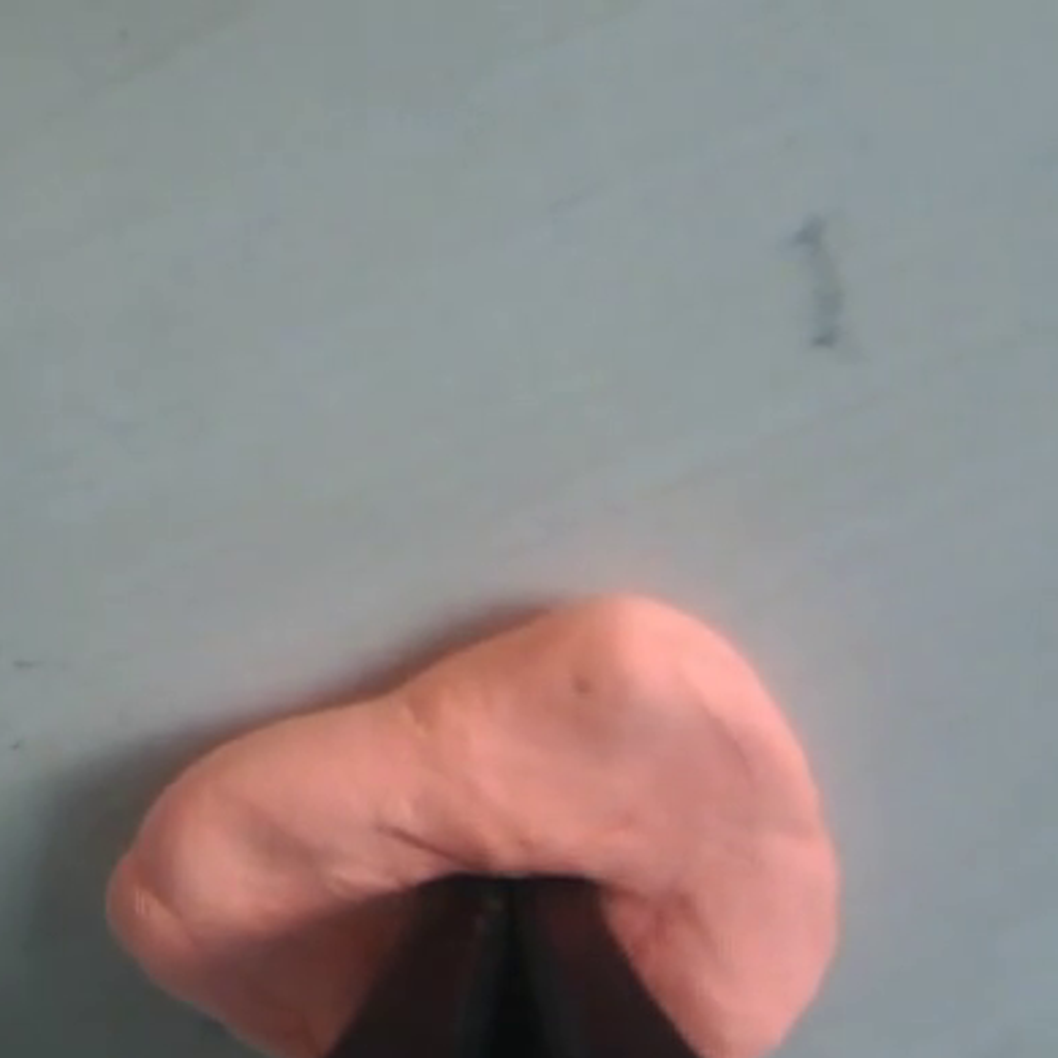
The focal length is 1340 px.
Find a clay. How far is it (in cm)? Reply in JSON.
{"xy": [602, 741], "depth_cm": 11.1}
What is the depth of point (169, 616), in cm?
11.5
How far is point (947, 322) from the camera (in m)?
0.107
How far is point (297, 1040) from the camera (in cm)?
12.5
